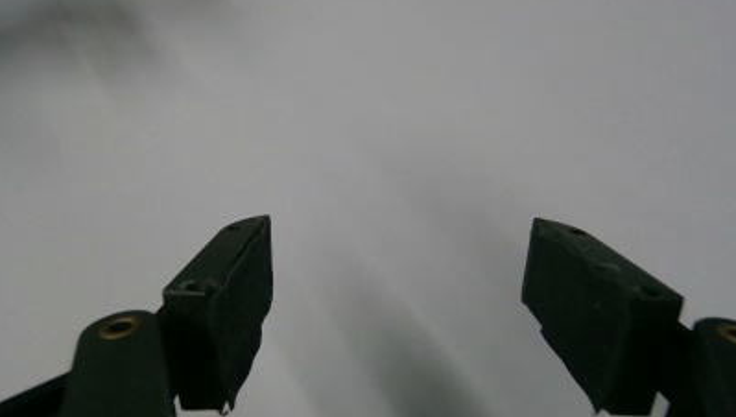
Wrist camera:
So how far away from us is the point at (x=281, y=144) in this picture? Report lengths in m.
roughly 0.207m
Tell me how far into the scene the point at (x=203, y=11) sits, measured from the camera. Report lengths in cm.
roughly 29.6cm
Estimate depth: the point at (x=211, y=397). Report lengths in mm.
roughly 71mm
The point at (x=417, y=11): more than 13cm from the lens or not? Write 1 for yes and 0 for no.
1
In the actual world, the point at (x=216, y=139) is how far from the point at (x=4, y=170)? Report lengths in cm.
roughly 12.5cm
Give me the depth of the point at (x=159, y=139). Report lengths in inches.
roughly 8.7in
